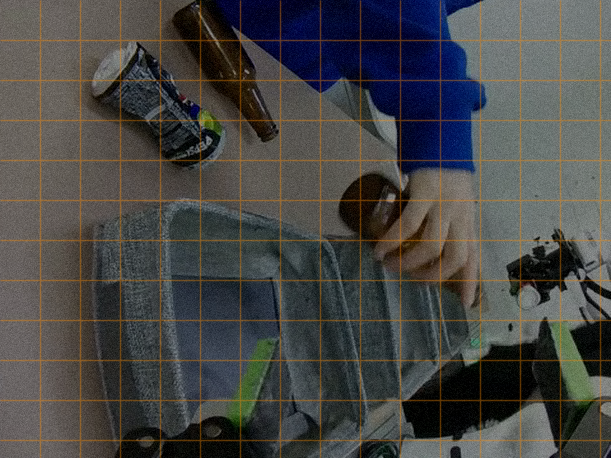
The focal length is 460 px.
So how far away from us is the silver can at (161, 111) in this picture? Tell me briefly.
Maybe 37.6 centimeters.

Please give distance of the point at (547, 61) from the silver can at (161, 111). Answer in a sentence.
It comes to 301.7 centimeters.

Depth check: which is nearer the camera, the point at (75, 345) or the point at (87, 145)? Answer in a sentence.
It's the point at (75, 345).

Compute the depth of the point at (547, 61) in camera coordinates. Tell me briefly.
263.2 centimeters.

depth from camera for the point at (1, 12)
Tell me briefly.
Somewhere near 28.0 centimeters.

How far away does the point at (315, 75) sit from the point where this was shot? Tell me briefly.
About 82.0 centimeters from the camera.

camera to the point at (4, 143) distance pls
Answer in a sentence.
That's 27.1 centimeters.

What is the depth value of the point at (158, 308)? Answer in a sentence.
It's roughly 26.5 centimeters from the lens.

